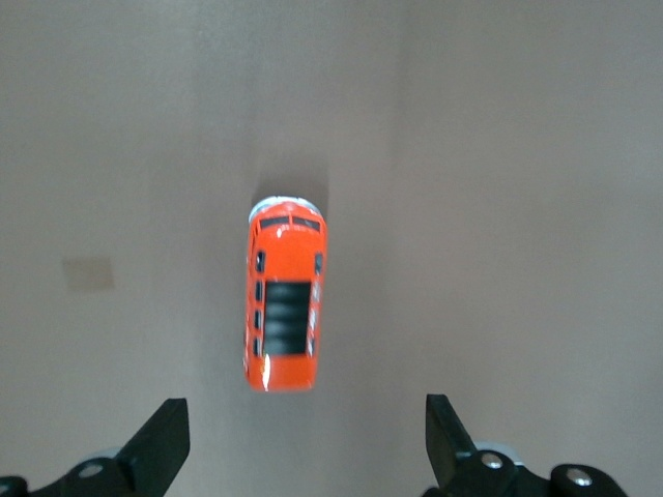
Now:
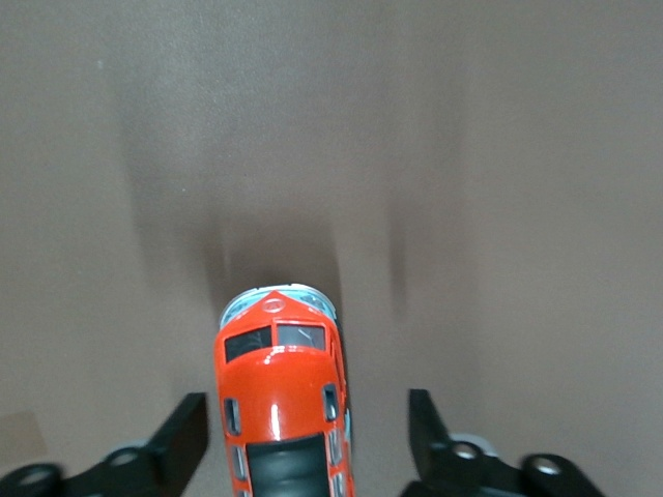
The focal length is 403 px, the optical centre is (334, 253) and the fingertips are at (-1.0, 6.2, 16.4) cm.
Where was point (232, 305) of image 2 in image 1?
[260, 204]
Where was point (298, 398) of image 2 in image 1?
[301, 257]
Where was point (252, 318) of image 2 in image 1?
[276, 211]
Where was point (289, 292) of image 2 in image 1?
[298, 202]
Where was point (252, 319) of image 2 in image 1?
[276, 211]
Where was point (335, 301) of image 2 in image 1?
[322, 215]
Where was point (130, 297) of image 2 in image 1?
[188, 189]
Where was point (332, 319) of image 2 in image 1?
[323, 220]
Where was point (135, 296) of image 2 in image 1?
[192, 188]
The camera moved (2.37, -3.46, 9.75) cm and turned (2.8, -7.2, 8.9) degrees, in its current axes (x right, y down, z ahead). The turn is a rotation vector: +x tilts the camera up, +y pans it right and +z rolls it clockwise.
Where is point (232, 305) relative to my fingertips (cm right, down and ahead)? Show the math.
In image 1: (260, 204)
Lens distortion: small
Without the rotation = (260, 204) rotated by (-2.8, 7.2, -8.9) degrees = (306, 232)
Shift in x = 306 - 232 = 74 px
Pixels from centre = 306 - 334 = -28 px
Depth = (focal length · move right - pixels from centre · move ahead) / shift = (403 · 2.37 - (-28) · 9.75) / 74 = (955.11 - (-273)) / 74 = 1228.11 / 74 = 16.6 cm
Right of the camera = (x - centre x) · depth / focal length = (232 - 334) · 16.6 / 403 = -4.2 cm
Down from the camera = (y - centre y) · depth / focal length = (305 - 253) · 16.6 / 403 = 2.1 cm
From the fingertips = (right, down, depth) - fingertips = (-4.2, 2.1, 16.6) - (-1.0, 6.2, 16.4) = (-3.2, -4.1, 0.2) cm
Between the fingers? no
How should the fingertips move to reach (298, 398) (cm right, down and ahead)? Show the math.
In image 1: (301, 257)
Lens distortion: small
Without the rotation = (301, 257) rotated by (-2.8, 7.2, -8.9) degrees = (354, 278)
Shift in y = 278 - 398 = -120 px
Pixels from centre = 278 - 253 = 25 px
Depth = (focal length · move down - pixels from centre · move ahead) / shift = (403 · (-3.46) - 25 · 9.75) / (-120) = (-1394.38 - 243.75) / (-120) = -1638.13 / (-120) = 13.7 cm
Right of the camera = (x - centre x) · depth / focal length = (298 - 334) · 13.7 / 403 = -1.2 cm
Down from the camera = (y - centre y) · depth / focal length = (398 - 253) · 13.7 / 403 = 4.9 cm
From the fingertips = (right, down, depth) - fingertips = (-1.2, 4.9, 13.7) - (-1.0, 6.2, 16.4) = (-0.2, -1.3, -2.7) cm
Between the fingers? maybe
